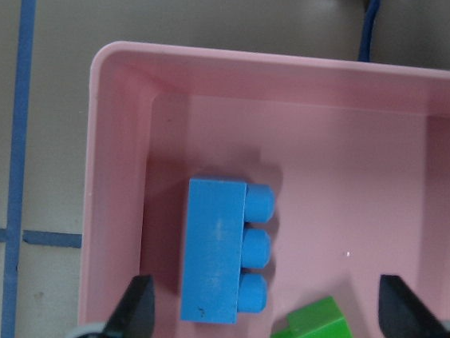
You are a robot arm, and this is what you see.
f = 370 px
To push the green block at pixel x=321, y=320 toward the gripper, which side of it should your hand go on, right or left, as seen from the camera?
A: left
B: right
B
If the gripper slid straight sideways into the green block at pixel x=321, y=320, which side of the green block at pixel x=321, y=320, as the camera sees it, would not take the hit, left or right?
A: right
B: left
A
